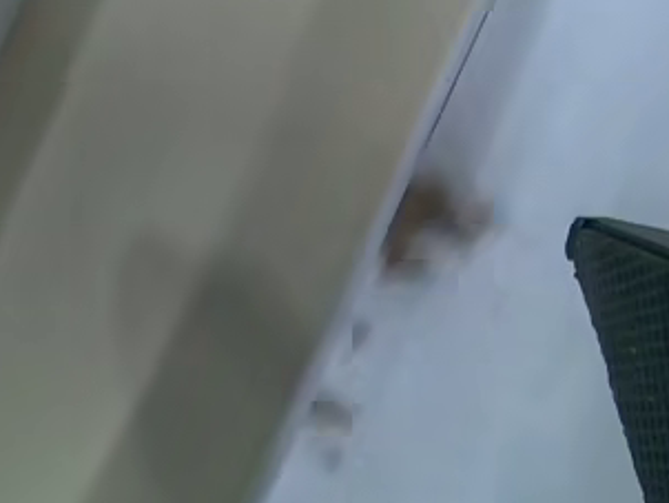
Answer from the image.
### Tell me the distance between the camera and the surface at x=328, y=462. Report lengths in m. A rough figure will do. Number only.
0.14

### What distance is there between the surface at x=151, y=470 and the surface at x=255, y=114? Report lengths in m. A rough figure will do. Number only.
0.06

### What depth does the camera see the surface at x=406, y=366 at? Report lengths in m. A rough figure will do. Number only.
0.15

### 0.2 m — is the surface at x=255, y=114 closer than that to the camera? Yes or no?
Yes.

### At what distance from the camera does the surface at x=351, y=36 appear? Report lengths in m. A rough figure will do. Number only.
0.15

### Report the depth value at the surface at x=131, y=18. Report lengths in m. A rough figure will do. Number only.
0.15

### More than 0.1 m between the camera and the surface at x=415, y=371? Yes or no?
Yes.

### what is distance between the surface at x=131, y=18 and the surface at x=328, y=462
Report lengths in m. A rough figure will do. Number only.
0.08

